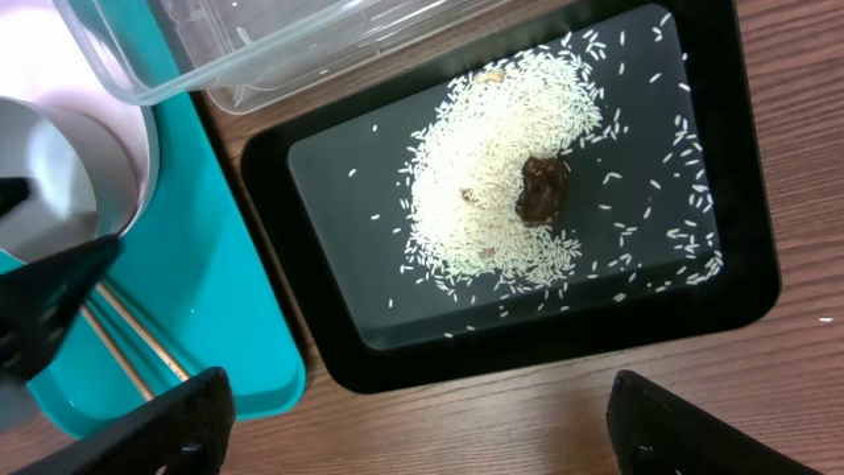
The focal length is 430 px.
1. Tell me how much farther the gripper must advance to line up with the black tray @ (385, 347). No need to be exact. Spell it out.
nineteen centimetres
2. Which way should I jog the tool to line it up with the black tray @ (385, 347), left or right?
left
